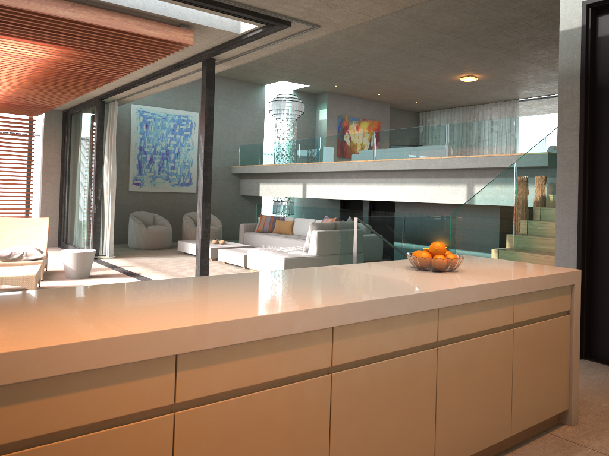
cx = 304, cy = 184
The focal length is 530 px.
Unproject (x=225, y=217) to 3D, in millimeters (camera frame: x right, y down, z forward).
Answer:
(-2102, 892, 13916)

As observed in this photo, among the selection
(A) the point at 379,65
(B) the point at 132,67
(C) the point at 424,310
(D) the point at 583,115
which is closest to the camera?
(C) the point at 424,310

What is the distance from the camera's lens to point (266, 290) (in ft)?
7.05

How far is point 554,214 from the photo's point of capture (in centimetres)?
678

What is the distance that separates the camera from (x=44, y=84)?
7597 millimetres

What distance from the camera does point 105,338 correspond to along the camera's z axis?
1.41 meters

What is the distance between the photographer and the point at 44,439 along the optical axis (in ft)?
4.44

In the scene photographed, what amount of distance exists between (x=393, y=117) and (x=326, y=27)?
13.0m

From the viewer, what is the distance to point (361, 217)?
786 cm

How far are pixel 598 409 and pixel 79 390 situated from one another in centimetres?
321

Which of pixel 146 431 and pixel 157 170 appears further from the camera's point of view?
pixel 157 170

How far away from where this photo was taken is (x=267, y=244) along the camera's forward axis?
35.7 ft

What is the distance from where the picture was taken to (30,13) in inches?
176

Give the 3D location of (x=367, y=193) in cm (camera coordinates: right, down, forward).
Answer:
(125, 18, 1036)

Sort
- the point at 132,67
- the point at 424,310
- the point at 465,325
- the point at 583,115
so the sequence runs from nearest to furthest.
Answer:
the point at 424,310, the point at 465,325, the point at 583,115, the point at 132,67

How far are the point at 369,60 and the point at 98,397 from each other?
431 inches

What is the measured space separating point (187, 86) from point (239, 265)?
20.1ft

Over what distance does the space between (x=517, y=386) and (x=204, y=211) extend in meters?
4.48

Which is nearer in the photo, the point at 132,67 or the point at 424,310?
the point at 424,310

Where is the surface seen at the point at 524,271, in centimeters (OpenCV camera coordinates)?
(124, 49, 297)

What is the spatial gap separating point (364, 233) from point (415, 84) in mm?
7330

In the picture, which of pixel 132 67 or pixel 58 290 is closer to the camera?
pixel 58 290

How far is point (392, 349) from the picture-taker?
212 cm
